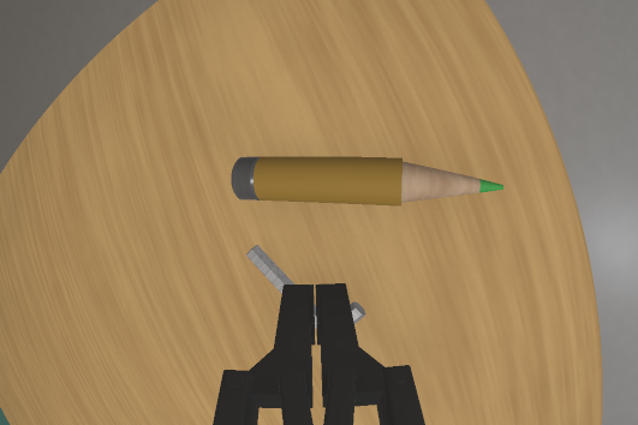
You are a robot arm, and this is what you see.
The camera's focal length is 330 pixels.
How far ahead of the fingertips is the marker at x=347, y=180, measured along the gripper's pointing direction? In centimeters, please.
About 1.6 centimeters along the axis.

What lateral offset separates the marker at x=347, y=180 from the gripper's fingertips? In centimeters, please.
Maybe 1.0 centimeters right.

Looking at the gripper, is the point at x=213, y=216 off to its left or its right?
Left, as far as I can tell.

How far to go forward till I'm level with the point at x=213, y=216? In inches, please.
1.3 inches ahead.

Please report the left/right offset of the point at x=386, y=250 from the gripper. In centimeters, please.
2.5 centimeters right, approximately.

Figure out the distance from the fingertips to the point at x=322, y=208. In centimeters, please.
approx 3.1 centimeters

